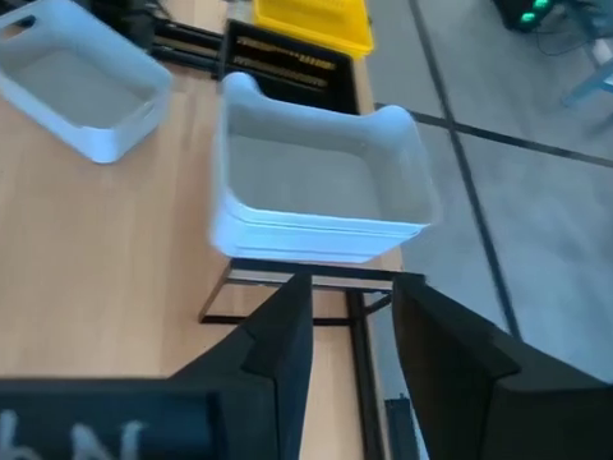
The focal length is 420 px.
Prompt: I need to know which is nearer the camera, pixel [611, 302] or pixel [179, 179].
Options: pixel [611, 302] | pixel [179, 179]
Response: pixel [179, 179]

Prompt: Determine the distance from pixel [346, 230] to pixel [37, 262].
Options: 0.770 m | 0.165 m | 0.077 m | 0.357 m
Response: 0.357 m

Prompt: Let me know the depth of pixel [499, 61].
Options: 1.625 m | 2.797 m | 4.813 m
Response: 2.797 m

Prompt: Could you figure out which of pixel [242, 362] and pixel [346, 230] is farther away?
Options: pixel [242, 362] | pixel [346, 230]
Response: pixel [346, 230]

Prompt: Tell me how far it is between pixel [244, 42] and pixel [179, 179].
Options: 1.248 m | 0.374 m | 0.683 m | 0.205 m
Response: 0.205 m

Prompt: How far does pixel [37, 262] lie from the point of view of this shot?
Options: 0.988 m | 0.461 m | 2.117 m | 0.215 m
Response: 0.461 m

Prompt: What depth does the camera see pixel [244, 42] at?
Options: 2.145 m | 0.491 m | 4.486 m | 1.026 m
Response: 0.491 m

